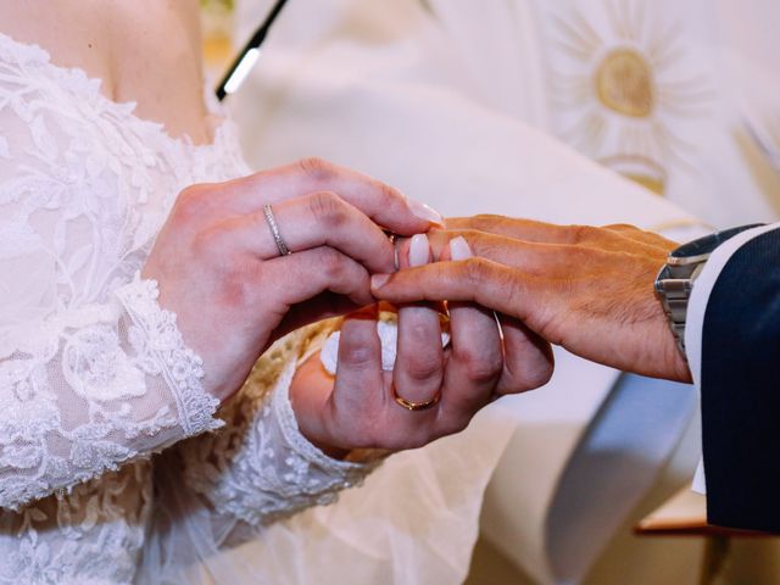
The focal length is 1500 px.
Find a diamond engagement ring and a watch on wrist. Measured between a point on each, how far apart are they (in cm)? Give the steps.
Diamond engagement ring: at (276, 232), depth ≈ 66.5 cm
Watch on wrist: at (686, 277), depth ≈ 64.3 cm
Difference in the image plane ≈ 17.9 cm
Depth difference = 66.5 − 64.3 = 2.2 cm
Straight-line distance = √(difference in the image plane² + depth difference²) = √(17.9² + 2.2²) = 18.0 cm
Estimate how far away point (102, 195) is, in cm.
71.9
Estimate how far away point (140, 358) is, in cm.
66.3
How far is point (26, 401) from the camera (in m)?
0.657
